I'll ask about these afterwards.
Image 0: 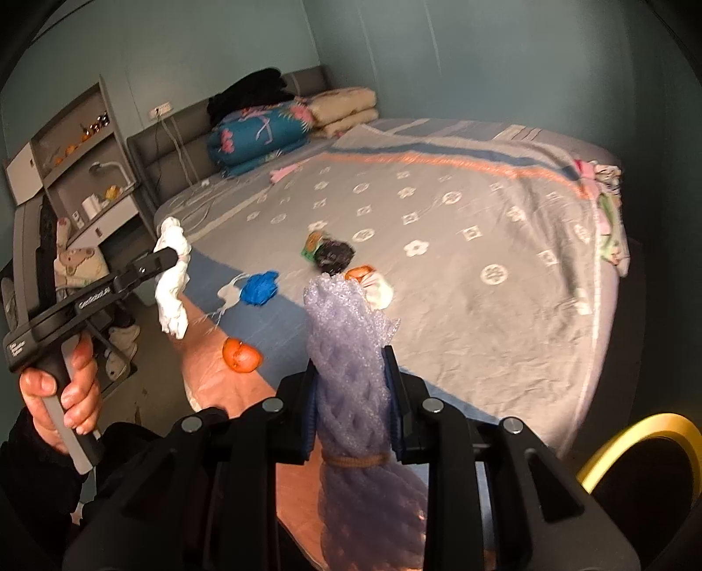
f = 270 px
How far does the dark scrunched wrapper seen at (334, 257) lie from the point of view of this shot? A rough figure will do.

around 47 cm

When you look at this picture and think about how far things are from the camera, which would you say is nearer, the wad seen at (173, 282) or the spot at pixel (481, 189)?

the wad seen at (173, 282)

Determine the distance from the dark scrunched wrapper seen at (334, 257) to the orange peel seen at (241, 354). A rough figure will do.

around 23 cm

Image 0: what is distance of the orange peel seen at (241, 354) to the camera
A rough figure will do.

around 36 cm

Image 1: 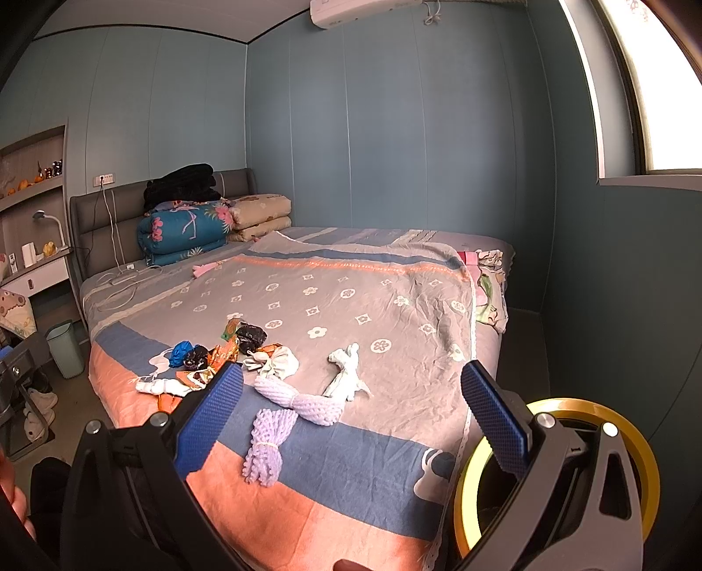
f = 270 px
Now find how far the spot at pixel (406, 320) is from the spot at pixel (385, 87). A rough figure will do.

around 175 cm

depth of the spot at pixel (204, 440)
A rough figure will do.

around 7 cm

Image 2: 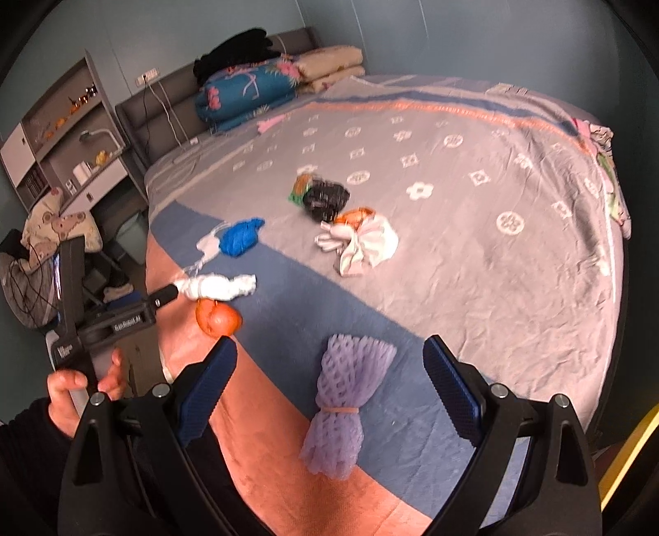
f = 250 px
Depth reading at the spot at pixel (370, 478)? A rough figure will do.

around 15 cm

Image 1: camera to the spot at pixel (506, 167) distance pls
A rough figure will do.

around 134 cm

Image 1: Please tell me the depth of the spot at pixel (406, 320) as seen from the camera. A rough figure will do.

around 62 cm

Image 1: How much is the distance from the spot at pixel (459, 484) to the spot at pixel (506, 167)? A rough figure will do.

around 169 cm

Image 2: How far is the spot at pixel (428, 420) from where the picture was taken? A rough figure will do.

around 17 cm

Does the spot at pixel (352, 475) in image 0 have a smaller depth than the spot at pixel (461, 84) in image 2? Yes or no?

yes

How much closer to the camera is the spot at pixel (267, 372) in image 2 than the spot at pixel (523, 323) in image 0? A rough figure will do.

7 cm

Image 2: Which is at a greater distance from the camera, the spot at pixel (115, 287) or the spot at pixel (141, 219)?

the spot at pixel (141, 219)

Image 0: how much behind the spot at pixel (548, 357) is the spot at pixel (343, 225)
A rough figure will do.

around 37 cm

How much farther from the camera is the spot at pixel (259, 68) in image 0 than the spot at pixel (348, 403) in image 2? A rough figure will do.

144 cm

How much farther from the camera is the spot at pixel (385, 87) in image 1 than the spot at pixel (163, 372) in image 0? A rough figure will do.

53 cm

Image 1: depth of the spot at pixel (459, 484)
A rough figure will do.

around 19 cm

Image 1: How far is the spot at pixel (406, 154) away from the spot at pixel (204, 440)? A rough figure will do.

around 189 cm

